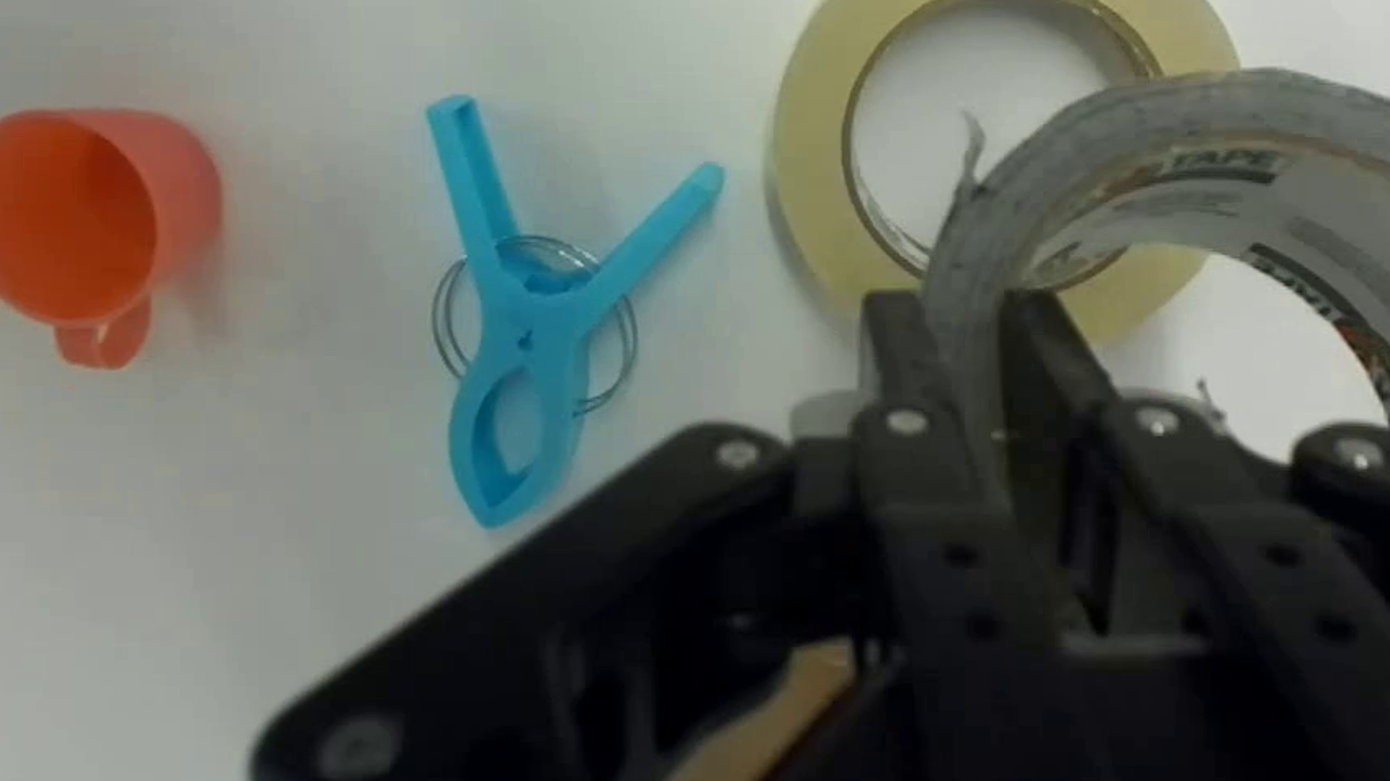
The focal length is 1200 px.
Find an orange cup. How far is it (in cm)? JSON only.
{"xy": [85, 188], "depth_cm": 33.1}
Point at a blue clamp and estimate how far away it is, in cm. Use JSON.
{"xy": [537, 324], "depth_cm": 32.5}
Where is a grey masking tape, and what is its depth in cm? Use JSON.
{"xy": [1263, 164], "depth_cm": 17.4}
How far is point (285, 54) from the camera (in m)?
0.332
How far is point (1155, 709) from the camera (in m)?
0.089
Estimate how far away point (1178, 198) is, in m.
0.188
